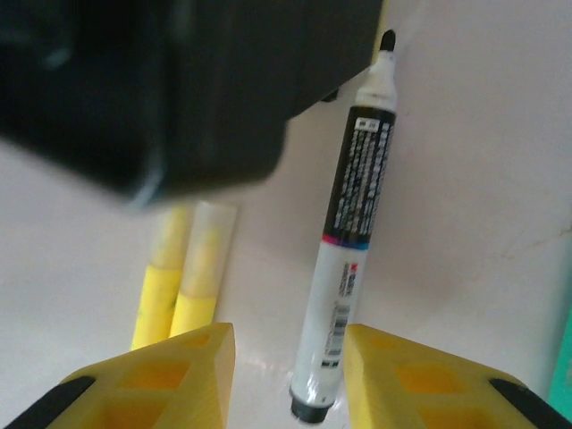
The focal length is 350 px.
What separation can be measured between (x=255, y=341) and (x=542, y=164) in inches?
4.55

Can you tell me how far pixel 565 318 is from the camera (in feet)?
0.354

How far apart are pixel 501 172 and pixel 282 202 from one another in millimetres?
73

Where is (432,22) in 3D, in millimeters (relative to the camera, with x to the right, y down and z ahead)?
(48, -62, 112)

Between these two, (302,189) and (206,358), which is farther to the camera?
(302,189)

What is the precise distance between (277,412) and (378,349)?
8.2cm

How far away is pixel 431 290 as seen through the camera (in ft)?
0.388

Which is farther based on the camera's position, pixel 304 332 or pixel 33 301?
pixel 33 301

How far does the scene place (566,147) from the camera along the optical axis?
10.5cm

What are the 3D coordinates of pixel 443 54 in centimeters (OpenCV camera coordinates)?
(5.1, -5.1, 11.2)

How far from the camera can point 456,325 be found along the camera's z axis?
4.59 inches

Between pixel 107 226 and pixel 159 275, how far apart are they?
40 millimetres

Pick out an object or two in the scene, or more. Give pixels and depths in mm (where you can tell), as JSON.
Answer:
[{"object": "dark blurred mass", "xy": [162, 90]}, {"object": "tabletop", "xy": [483, 178], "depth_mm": 112}, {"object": "black-and-white marker", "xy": [348, 241], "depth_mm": 108}]

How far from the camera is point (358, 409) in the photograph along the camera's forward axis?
0.077 m

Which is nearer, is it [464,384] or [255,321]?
[464,384]

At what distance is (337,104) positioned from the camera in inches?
4.81

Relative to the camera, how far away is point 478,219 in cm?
11.3

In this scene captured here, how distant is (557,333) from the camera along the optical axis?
109 millimetres
